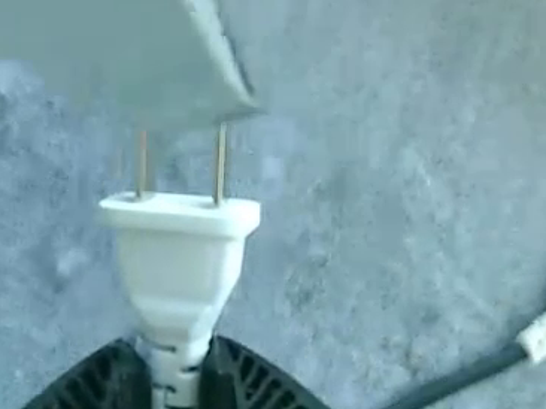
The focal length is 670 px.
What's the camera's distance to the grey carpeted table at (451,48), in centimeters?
about 24.1 cm
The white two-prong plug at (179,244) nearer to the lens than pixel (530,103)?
yes
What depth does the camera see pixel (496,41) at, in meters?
about 0.246 m
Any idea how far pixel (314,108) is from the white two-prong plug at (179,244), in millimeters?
about 123 mm
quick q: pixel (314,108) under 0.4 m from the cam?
yes
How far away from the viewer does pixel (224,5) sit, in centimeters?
about 23.1 cm
